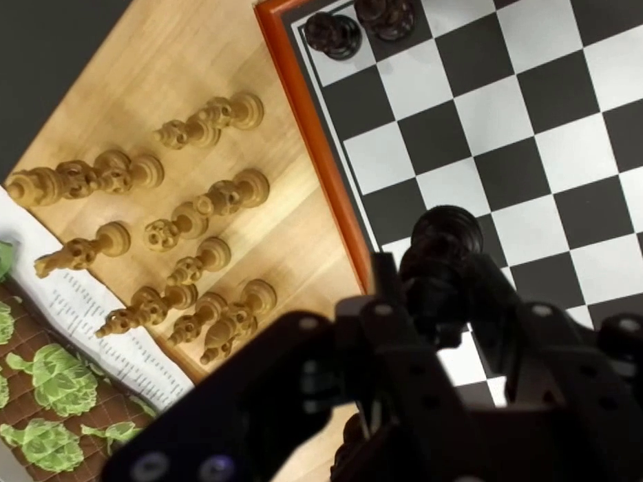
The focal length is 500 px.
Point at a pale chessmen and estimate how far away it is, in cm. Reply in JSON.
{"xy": [81, 250], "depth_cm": 39.8}
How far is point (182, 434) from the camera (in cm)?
8.5
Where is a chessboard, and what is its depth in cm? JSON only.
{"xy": [567, 109], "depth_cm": 31.4}
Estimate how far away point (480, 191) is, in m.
0.340
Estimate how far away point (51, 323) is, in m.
0.490
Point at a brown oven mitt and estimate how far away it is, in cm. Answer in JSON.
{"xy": [59, 410], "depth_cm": 48.5}
